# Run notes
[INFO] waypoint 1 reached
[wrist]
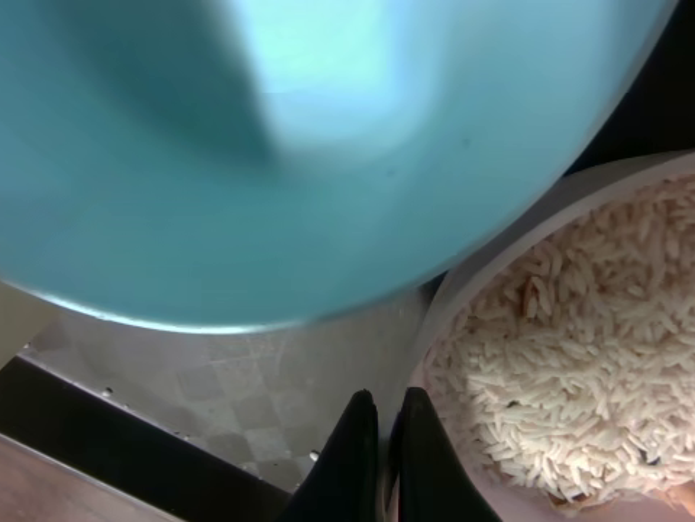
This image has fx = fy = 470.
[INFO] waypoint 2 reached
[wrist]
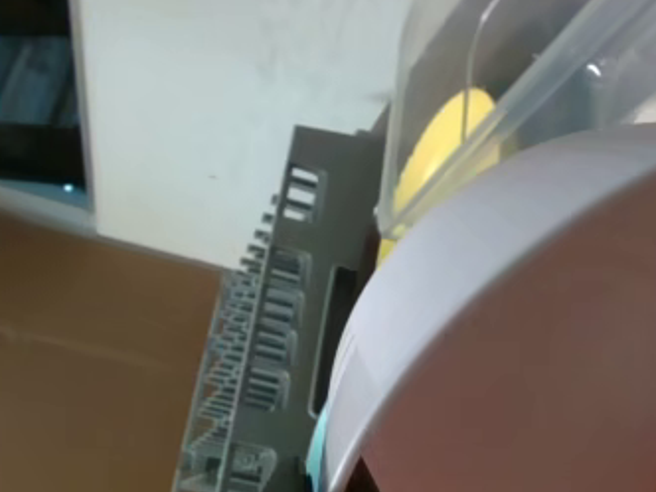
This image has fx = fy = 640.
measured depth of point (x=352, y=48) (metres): 0.660
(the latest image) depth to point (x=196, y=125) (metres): 0.841
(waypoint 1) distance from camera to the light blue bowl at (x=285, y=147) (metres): 0.102
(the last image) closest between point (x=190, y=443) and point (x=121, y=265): point (x=190, y=443)
